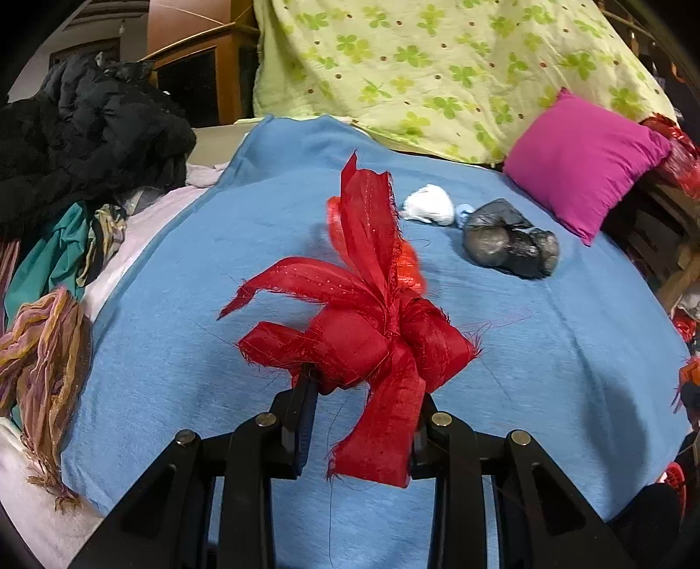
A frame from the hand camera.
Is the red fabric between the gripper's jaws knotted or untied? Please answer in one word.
Knotted
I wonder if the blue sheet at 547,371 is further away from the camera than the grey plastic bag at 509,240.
no
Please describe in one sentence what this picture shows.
A black two-jawed gripper holds a knotted piece of frayed red fabric above a blue sheet, with small bundles, a magenta pillow, a floral cloth and piles of clothing and fabric around it.
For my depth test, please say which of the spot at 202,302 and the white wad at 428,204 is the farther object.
I think the white wad at 428,204.
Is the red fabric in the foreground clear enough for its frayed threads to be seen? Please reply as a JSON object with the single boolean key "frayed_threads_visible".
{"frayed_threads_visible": true}
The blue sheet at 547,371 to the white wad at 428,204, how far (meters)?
About 0.243 meters.
